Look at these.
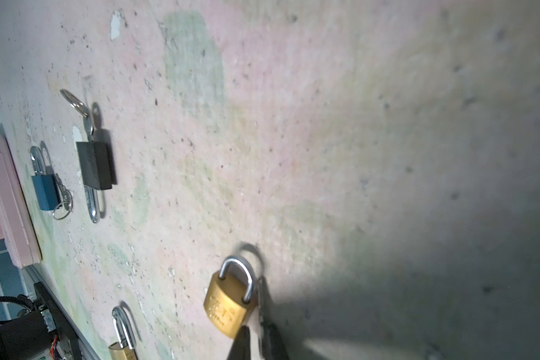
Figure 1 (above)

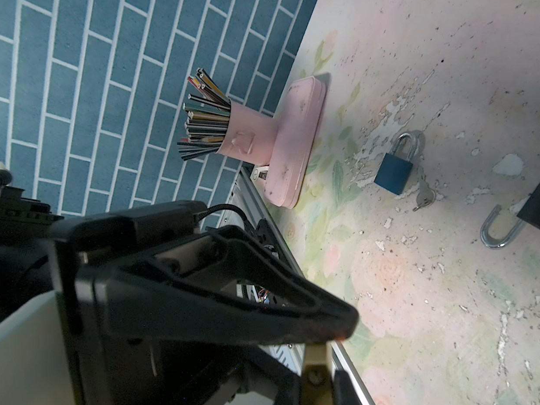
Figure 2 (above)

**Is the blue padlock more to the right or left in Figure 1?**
left

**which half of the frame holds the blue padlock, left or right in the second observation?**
right

